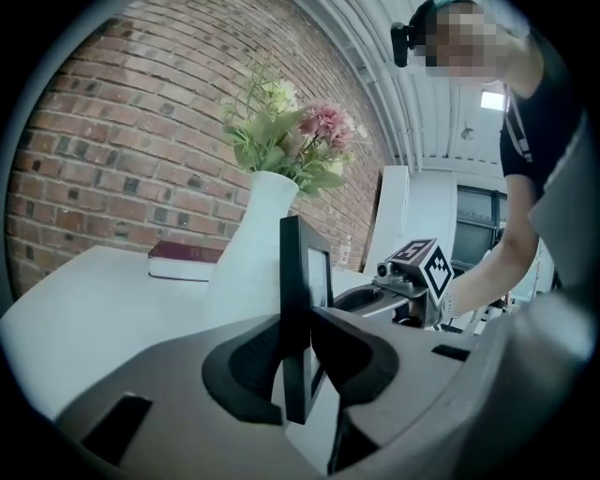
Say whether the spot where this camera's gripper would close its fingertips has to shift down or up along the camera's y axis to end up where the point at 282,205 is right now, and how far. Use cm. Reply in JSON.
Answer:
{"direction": "up", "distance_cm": 8.9}

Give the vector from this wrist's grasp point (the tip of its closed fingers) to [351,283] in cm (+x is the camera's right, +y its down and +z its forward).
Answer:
(21.7, 15.1, 48.3)

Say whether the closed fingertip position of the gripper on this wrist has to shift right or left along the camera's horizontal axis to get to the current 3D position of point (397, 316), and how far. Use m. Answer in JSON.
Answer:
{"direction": "right", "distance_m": 0.110}

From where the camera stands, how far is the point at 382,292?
17.1 cm

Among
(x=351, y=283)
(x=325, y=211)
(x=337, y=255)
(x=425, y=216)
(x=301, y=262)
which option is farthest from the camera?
(x=425, y=216)

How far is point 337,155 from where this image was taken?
124 mm

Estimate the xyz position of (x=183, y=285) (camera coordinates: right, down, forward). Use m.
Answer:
(-0.232, 0.095, 0.225)

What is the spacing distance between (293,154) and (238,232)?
101mm

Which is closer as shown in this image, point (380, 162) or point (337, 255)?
point (337, 255)

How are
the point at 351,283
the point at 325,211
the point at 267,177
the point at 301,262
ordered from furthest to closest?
the point at 325,211 → the point at 351,283 → the point at 267,177 → the point at 301,262

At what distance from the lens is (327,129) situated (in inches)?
4.40

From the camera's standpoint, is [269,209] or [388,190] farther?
[388,190]

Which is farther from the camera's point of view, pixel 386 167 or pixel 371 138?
pixel 386 167

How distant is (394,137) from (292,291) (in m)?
2.455

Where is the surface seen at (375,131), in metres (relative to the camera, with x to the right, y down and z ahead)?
(0.847, -1.201, 1.269)

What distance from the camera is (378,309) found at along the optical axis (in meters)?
0.136

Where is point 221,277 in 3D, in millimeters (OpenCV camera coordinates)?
(-79, 40, 128)

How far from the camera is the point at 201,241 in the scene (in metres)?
0.389

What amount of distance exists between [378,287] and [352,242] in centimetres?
107.8

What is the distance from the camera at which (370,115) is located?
1142 millimetres

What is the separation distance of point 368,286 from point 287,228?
18.5 centimetres

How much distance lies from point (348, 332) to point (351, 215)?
1.116m

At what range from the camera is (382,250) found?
1.326 metres

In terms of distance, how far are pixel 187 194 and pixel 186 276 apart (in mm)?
243

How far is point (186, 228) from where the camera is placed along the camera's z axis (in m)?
0.351

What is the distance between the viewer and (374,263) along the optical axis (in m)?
1.357

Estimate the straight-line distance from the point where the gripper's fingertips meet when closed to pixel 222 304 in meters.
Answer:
0.088
